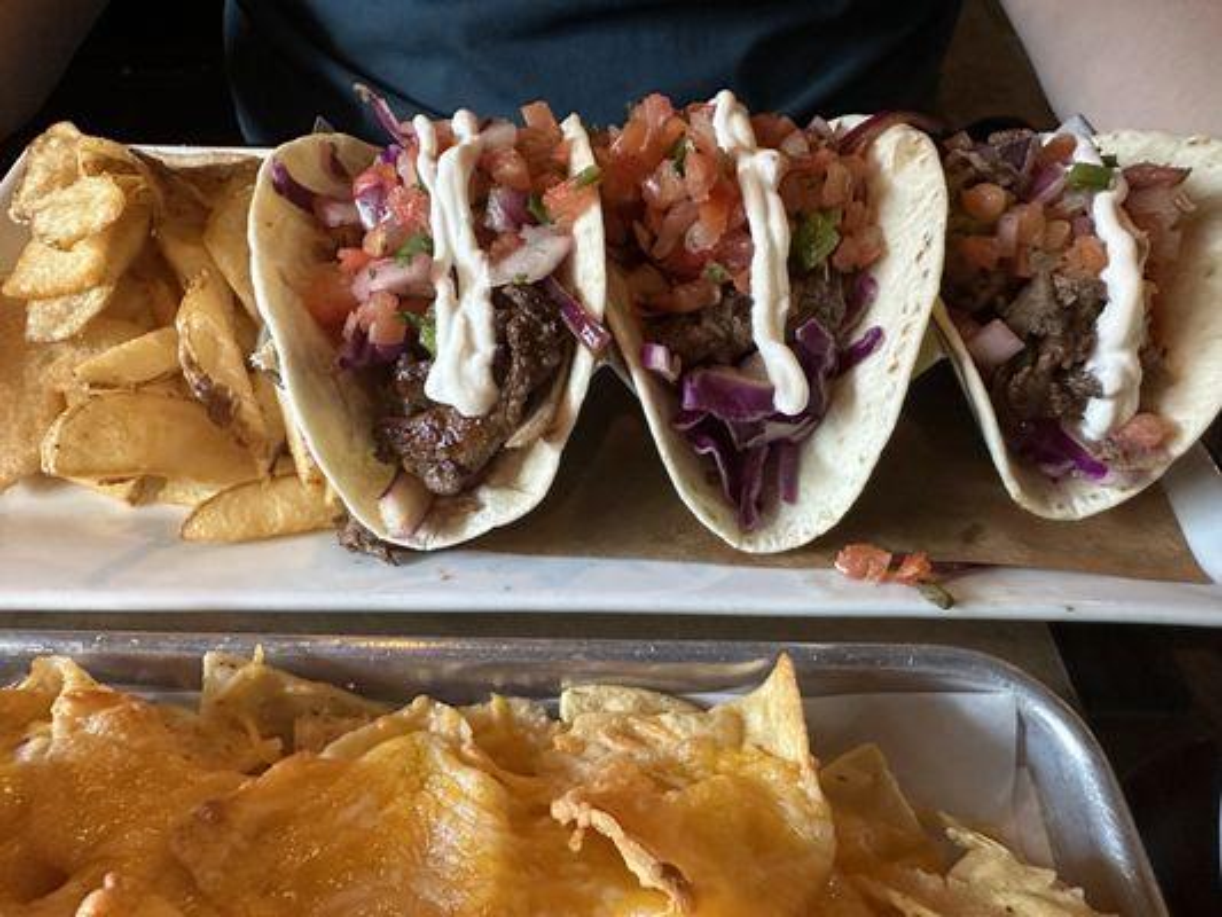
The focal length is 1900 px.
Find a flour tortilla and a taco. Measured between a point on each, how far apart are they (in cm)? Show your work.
Flour tortilla: at (856, 390), depth ≈ 56.1 cm
Taco: at (434, 312), depth ≈ 54.4 cm
Gap across the image ≈ 12.5 cm
Depth gap = 56.1 − 54.4 = 1.7 cm
Distance = √(gap across the image² + depth gap²) = √(12.5² + 1.7²) = 12.6 cm
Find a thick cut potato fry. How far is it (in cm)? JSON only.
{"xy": [143, 441], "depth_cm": 55.9}
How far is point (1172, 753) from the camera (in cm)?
55.0
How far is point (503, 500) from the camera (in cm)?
56.0
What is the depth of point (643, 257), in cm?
56.9
